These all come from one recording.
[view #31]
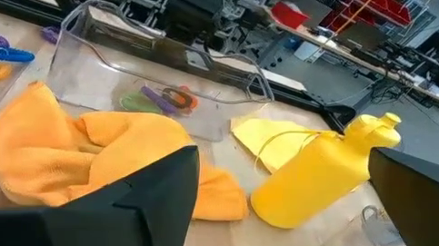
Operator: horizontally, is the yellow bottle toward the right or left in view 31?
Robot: Right
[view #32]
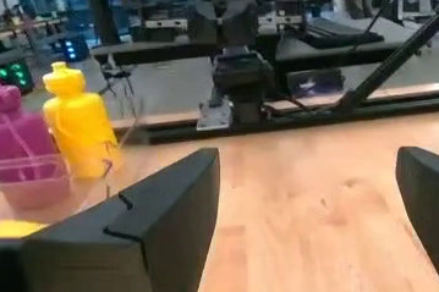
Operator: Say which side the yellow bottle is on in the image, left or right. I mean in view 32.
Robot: Left
